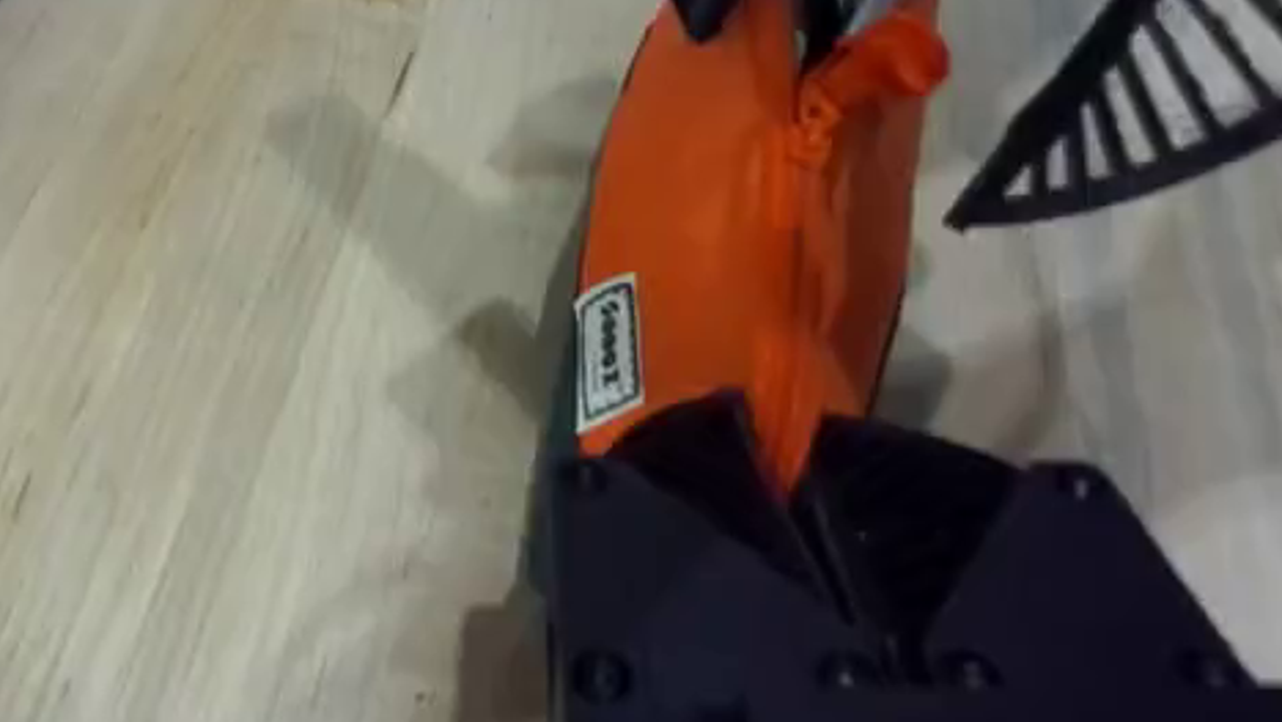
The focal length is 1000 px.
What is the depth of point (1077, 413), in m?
0.303
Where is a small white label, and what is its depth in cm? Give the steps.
Pixel: (610, 355)
Endpoints: (602, 282), (611, 419)
Size in the image = √((611 − 602)² + (419 − 282)²) = 137 px
Physical size ≈ 3.4 cm
Depth = focal length × physical size / size in the image = 1000 × 3.4 / 137 = 24.8 cm
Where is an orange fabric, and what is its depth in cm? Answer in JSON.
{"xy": [750, 201], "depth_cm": 21.3}
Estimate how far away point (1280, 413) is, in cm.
31.1
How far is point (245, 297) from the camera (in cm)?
29.1
